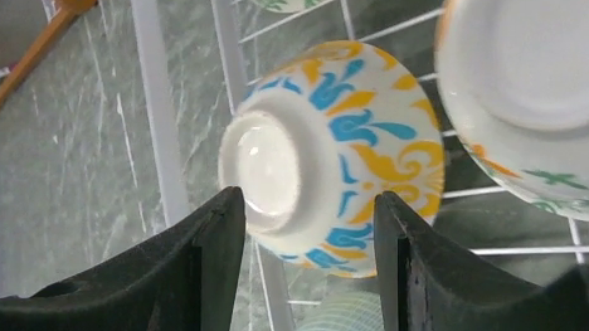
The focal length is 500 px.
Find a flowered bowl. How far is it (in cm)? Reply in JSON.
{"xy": [334, 130], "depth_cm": 20.0}
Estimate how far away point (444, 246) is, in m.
0.097
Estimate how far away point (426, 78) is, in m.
0.268
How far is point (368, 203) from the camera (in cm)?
20.0
